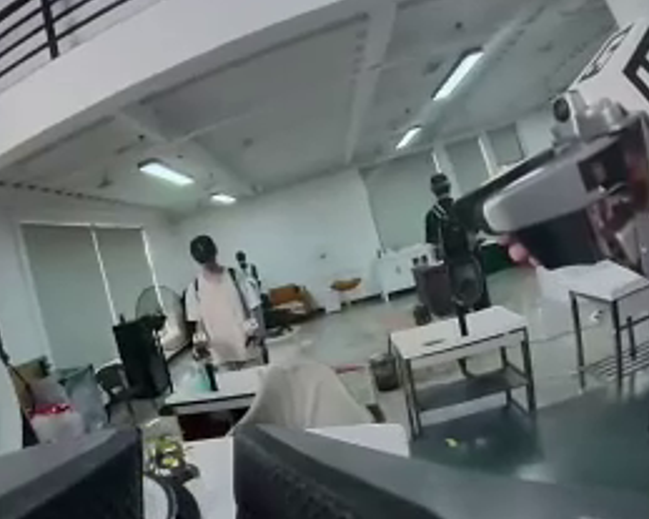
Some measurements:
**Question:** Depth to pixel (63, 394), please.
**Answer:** roughly 8.8 ft

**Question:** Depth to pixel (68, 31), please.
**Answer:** roughly 6.4 ft

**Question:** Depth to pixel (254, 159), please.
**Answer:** roughly 16.4 ft

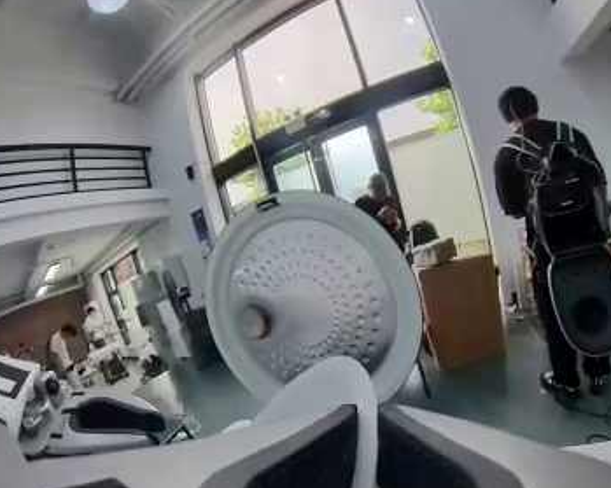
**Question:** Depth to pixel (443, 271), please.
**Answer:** roughly 5.0 ft

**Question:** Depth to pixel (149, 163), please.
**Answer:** roughly 15.2 ft

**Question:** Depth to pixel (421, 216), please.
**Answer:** roughly 9.1 ft

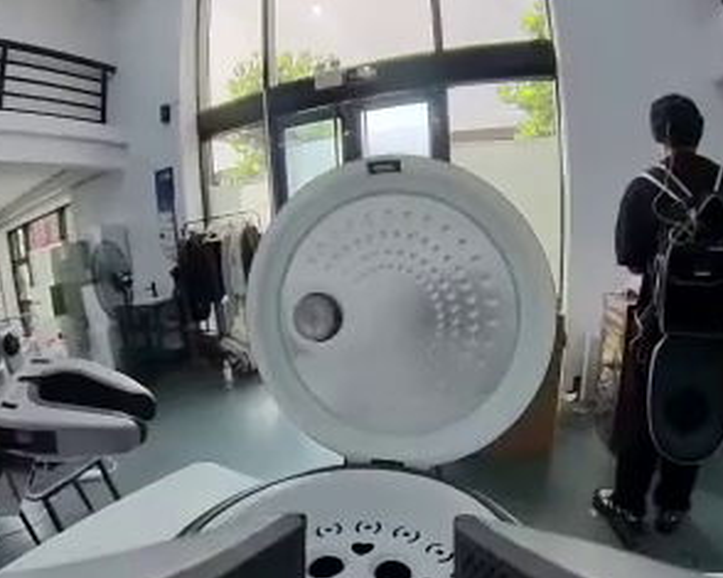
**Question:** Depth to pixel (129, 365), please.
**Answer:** roughly 11.8 ft

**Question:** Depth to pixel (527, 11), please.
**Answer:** roughly 8.3 ft

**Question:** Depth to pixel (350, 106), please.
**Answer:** roughly 10.5 ft

